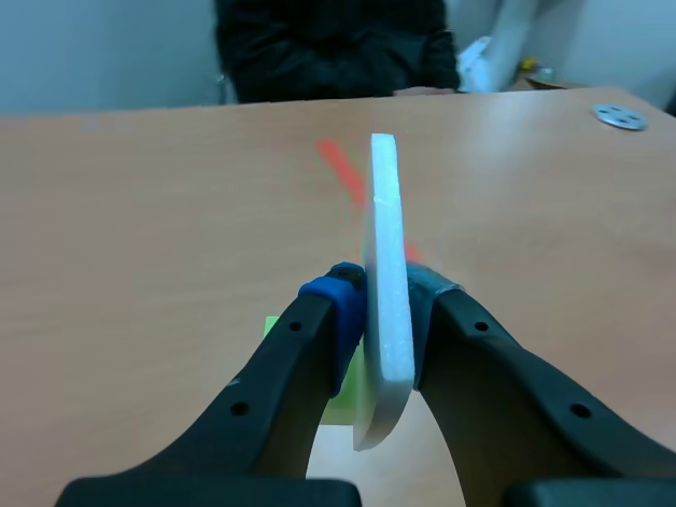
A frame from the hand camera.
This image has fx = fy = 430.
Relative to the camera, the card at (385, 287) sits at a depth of 0.096 m.
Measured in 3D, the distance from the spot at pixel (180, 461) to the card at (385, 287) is 0.054 m.
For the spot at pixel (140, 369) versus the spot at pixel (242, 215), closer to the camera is the spot at pixel (140, 369).
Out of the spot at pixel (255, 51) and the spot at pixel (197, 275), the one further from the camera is the spot at pixel (255, 51).
